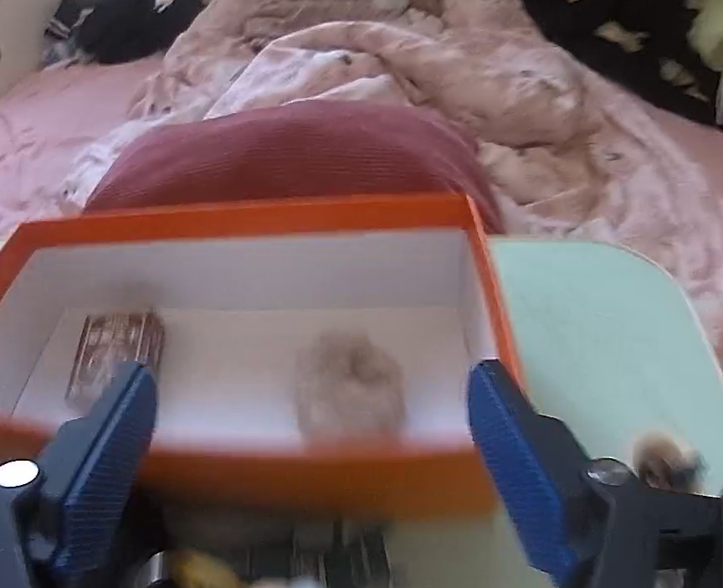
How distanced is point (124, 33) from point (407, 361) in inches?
57.80

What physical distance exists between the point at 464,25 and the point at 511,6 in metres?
0.124

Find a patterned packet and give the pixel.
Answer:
[117, 358]

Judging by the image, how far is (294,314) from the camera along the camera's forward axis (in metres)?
0.293

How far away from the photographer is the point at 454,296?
28.0 centimetres

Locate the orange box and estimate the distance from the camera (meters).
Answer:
(228, 468), 0.168 meters

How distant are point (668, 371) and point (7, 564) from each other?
28.4 cm

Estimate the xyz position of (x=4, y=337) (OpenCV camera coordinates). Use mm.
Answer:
(-197, 31, 237)

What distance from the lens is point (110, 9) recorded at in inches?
49.62

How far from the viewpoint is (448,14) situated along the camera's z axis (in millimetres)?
1045

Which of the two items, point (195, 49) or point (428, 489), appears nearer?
point (428, 489)

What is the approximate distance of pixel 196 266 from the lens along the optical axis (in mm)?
274

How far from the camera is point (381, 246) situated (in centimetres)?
26.0

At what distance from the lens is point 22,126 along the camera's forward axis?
3.272 ft

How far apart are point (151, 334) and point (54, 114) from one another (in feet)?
3.488

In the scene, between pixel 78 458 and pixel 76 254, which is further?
pixel 76 254

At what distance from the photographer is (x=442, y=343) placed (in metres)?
0.268

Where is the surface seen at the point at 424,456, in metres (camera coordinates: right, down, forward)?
(0.020, 0.051, 0.156)
